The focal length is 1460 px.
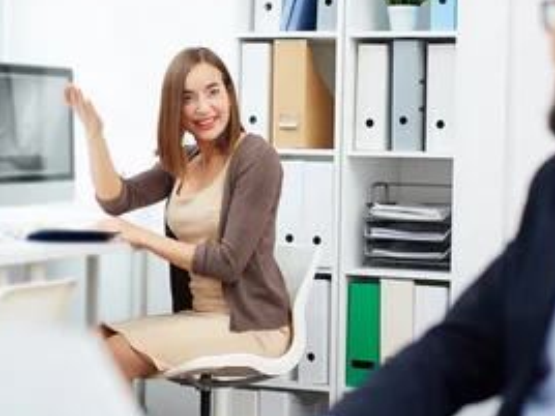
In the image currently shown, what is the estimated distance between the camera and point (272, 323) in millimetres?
4103

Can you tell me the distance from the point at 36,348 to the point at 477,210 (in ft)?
12.4

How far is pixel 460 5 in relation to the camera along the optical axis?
4475 mm

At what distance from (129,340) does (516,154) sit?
153cm

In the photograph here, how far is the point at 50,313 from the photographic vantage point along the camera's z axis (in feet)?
10.0

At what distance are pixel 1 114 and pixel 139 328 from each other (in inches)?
28.6

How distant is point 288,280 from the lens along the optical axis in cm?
430

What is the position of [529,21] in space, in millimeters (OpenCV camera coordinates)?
(812, -602, 4697)

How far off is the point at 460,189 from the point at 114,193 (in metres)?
1.06

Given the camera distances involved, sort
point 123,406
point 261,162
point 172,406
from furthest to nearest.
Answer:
point 172,406 → point 261,162 → point 123,406

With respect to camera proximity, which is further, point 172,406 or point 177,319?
point 172,406

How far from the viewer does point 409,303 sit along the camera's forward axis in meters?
4.56

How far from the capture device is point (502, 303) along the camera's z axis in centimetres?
172

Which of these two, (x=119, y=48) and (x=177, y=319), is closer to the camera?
(x=177, y=319)

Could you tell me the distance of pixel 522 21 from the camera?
4709 mm

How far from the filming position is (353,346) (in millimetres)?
4639

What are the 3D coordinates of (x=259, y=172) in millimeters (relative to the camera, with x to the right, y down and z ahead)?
(-49, -98, 4051)

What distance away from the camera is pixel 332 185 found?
4642 mm

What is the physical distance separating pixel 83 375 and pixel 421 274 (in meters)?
3.70

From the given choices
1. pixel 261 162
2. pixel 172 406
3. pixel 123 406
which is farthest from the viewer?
pixel 172 406

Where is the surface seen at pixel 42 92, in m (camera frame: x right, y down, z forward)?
(-0.69, -0.34, 4.28)

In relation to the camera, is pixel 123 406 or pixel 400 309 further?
pixel 400 309

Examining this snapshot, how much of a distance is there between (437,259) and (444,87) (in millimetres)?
537
